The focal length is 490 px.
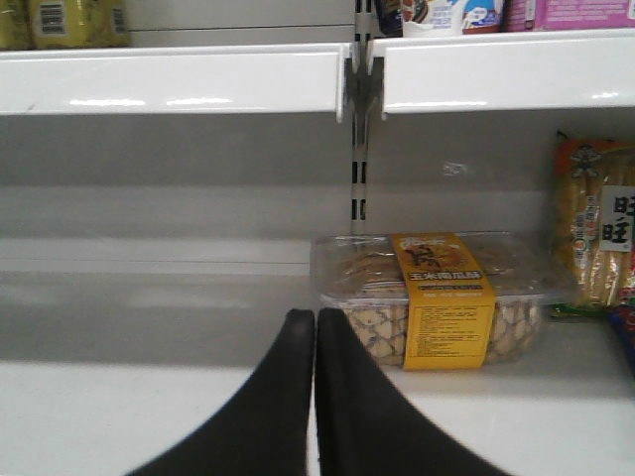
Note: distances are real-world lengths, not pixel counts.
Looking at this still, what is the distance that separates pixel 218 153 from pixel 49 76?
1.206ft

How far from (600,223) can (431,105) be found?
410 mm

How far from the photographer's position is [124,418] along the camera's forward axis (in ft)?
1.383

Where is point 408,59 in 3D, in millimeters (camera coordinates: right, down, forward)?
(38, -70, 209)

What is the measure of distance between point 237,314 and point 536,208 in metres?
0.385

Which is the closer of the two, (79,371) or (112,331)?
(79,371)

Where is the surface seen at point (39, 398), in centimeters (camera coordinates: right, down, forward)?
(-25.6, 16.0, 45.0)

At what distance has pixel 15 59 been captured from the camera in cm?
25.9

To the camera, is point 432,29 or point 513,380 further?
point 513,380

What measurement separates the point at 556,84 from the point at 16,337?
581mm

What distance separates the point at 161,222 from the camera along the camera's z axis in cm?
66.4

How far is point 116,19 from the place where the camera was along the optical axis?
551 millimetres

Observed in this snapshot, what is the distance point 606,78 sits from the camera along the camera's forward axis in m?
0.201

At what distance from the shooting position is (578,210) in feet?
1.741

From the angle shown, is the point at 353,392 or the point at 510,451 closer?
the point at 353,392

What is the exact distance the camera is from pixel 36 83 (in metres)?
0.253

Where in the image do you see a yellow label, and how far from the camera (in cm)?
(438, 297), 42.2 cm

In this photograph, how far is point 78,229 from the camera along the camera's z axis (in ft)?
2.232
